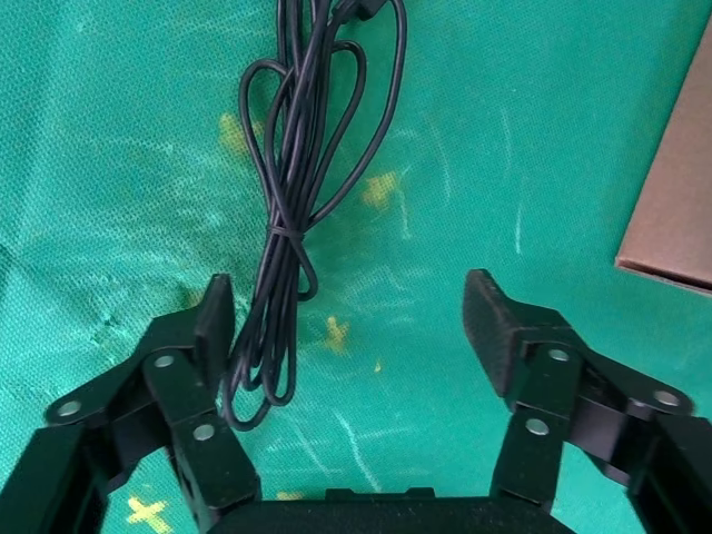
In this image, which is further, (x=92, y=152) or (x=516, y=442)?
(x=92, y=152)

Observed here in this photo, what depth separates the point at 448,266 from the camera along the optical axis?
199 millimetres

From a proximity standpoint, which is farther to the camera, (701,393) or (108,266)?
(701,393)

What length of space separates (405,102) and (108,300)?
0.121m

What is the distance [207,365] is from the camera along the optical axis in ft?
0.383

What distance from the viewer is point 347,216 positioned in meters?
0.175

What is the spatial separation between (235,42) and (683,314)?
0.261m

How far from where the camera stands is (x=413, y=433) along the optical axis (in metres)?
0.213

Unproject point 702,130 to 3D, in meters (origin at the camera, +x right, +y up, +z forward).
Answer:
(0.145, 0.057, 0.214)

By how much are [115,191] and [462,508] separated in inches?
5.00

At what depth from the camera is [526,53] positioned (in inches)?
7.48

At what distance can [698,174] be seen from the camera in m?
0.212

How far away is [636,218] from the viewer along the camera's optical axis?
23.0 cm

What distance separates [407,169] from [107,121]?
4.00 inches

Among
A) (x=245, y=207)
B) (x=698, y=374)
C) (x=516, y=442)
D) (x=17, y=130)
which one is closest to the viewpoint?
(x=516, y=442)

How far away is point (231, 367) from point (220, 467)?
0.081 meters

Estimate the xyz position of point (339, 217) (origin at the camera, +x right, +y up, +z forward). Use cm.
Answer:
(-0.6, 1.8, 17.4)

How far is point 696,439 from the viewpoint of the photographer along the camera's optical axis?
9.2cm

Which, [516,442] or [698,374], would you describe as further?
[698,374]

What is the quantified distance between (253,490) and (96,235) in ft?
0.337

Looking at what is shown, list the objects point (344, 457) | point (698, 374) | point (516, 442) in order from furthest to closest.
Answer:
point (698, 374), point (344, 457), point (516, 442)

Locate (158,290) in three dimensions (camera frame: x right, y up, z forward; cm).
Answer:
(-6.4, -0.8, 15.4)

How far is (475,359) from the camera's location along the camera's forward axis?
217 millimetres
